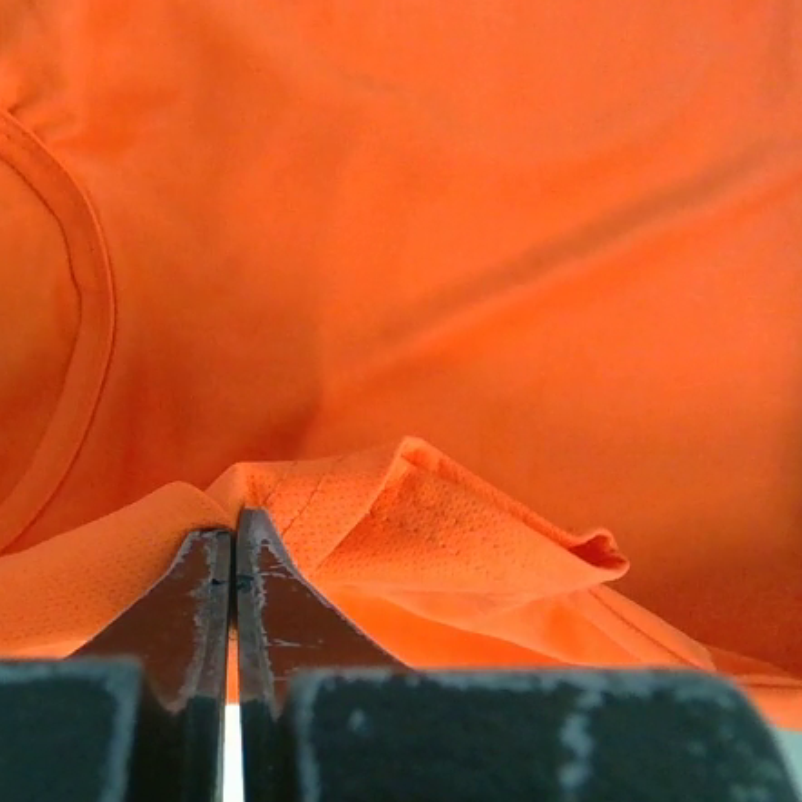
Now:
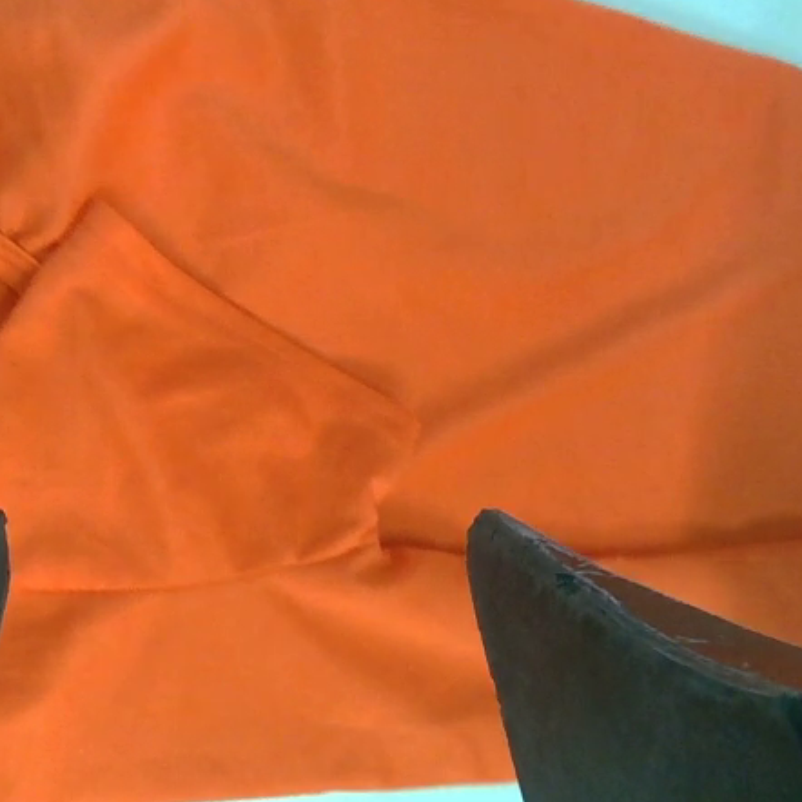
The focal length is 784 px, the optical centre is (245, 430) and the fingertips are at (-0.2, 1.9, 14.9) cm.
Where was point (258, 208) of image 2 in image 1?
[252, 87]
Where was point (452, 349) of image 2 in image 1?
[451, 240]
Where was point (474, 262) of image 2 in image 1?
[473, 151]
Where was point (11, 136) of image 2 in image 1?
[6, 3]
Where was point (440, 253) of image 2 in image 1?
[437, 141]
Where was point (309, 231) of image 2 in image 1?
[303, 114]
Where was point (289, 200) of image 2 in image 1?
[284, 80]
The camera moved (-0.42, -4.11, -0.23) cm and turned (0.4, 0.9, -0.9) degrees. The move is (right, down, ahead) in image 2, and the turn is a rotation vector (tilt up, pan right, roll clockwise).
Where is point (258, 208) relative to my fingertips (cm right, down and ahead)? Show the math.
Same point in image 1: (252, 87)
Lens distortion: small
With the camera's turn undone = (252, 87) rotated by (-0.4, -0.9, 0.9) degrees = (245, 94)
Disparity in y = 94 - 208 = -114 px
Pixels from centre = 94 - 430 = -336 px
Depth = (focal length × move down - pixels from centre × move ahead) / disparity = (784 × (-4.11) - (-336) × (-0.23)) / (-114) = (-3222.24 - 77.28) / (-114) = -3299.52 / (-114) = 28.9 cm
Right of the camera = (x - centre x) × depth / focal length = (258 - 245) × 28.9 / 784 = 0.5 cm
Down from the camera = (y - centre y) × depth / focal length = (208 - 430) × 28.9 / 784 = -8.2 cm
From the fingertips = (right, down, depth) - fingertips = (0.5, -8.2, 28.9) - (-0.2, 1.9, 14.9) = (0.7, -10.1, 14.0) cm
Would the fingertips close on that exact spot? no
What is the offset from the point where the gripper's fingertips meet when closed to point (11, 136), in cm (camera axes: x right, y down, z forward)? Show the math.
Same point in image 1: (6, 3)
Lens distortion: small
With the camera's turn undone = (6, 3) rotated by (-0.4, -0.9, 0.9) degrees = (0, 4)
Disparity in y = 4 - 136 = -132 px
Pixels from centre = 4 - 430 = -426 px
Depth = (focal length × move down - pixels from centre × move ahead) / disparity = (784 × (-4.11) - (-426) × (-0.23)) / (-132) = (-3222.24 - 97.98) / (-132) = -3320.22 / (-132) = 25.2 cm
Right of the camera = (x - centre x) × depth / focal length = (11 - 245) × 25.2 / 784 = -7.5 cm
Down from the camera = (y - centre y) × depth / focal length = (136 - 430) × 25.2 / 784 = -9.5 cm
From the fingertips = (right, down, depth) - fingertips = (-7.5, -9.5, 25.2) - (-0.2, 1.9, 14.9) = (-7.3, -11.4, 10.3) cm
Would the fingertips close on that exact spot? no
